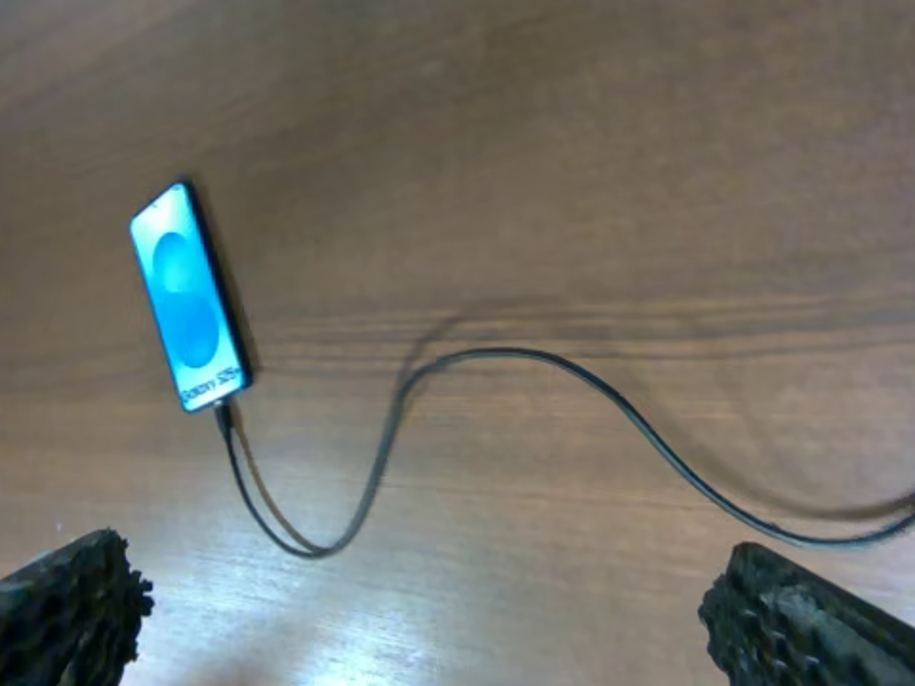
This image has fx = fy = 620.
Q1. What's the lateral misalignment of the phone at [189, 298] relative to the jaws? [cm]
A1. left 17.8

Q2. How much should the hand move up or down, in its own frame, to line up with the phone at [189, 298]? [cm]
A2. down 8.7

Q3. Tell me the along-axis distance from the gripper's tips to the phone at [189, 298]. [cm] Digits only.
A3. 34.8

